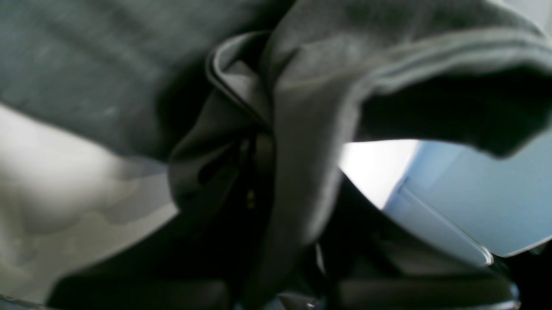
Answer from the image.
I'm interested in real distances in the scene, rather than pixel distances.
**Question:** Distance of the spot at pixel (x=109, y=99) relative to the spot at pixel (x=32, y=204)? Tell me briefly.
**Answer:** About 84 millimeters apart.

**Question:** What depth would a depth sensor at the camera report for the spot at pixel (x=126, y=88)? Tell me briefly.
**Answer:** Estimated at 130 millimeters.

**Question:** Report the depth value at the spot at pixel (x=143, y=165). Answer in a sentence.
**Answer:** The camera is 170 millimeters from the spot at pixel (x=143, y=165).

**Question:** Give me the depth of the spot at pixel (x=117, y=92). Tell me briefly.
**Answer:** 129 millimeters or so.

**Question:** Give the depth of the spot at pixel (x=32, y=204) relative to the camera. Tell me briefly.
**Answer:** Depth: 141 millimeters.

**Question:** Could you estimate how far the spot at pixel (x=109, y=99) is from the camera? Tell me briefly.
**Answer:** About 129 millimeters from the camera.

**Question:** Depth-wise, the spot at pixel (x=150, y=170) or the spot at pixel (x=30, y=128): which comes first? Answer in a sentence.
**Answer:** The spot at pixel (x=30, y=128) is the nearer one.

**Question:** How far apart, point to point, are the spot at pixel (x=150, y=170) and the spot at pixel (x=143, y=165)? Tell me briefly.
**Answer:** About 8 millimeters apart.

